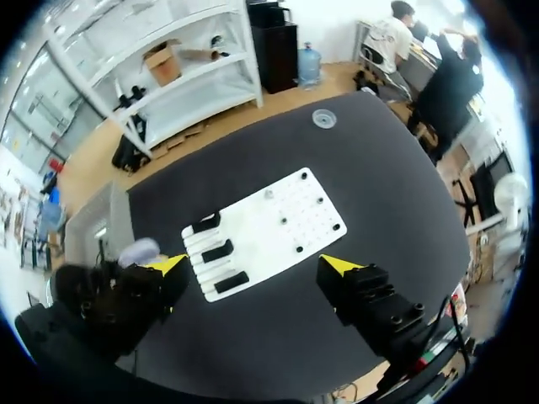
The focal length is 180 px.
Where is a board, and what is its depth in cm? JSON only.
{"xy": [261, 227], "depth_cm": 32.9}
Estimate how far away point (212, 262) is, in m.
0.32
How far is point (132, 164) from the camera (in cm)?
134.0
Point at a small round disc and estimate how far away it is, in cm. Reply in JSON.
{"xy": [323, 117], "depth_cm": 41.5}
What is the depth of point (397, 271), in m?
0.26
